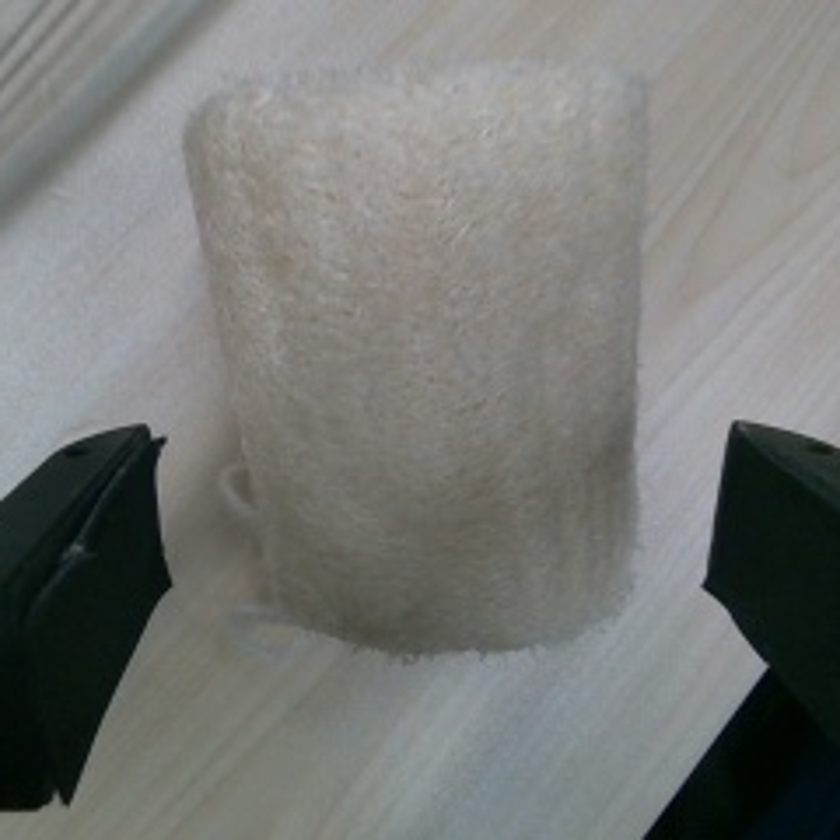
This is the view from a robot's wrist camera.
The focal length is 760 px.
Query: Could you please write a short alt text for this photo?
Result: A beige loofah sponge lies on a pale wood-grain surface between two black gripper jaws.
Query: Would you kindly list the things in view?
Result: A loofah sponge, black gripper jaws, a wood-grain surface.
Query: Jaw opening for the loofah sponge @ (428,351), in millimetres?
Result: 56 mm, roughly.
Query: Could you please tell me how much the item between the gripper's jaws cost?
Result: Sorry, the photo can't show its price.
